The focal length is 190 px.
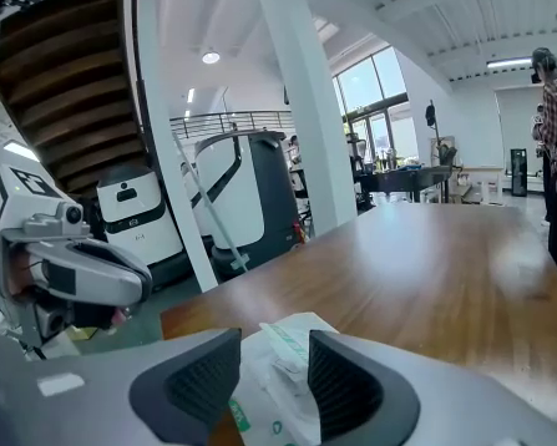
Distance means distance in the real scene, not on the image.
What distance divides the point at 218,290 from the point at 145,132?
8.715 feet

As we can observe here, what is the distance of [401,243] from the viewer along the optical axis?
416 millimetres

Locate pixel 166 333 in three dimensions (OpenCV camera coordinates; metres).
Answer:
(-0.199, 0.192, 0.267)

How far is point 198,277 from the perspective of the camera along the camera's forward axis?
3.184ft

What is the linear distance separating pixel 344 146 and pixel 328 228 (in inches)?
21.17

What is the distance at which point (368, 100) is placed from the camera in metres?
5.595

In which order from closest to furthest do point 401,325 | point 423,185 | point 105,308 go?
point 105,308
point 401,325
point 423,185

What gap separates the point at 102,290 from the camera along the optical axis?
0.090 meters

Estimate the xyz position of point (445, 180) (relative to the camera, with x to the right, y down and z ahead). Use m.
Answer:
(1.670, -0.461, 1.518)

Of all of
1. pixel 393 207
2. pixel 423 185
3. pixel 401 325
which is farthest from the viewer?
pixel 423 185

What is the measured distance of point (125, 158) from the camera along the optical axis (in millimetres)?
1920

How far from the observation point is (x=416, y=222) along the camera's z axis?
0.533m

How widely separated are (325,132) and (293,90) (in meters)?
0.377

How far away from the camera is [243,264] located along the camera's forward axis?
1.105 metres

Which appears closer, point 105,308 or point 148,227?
point 105,308

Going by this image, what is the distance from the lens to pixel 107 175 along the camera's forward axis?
1.180m

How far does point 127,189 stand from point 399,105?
7.065 metres

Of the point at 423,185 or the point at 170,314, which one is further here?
the point at 423,185

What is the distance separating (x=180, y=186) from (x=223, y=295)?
733 mm

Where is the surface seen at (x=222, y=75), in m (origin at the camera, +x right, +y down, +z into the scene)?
(-1.891, -5.154, 5.497)

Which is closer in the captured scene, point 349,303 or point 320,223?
point 349,303

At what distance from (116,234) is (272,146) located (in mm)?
1424

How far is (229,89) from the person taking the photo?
5.863 m
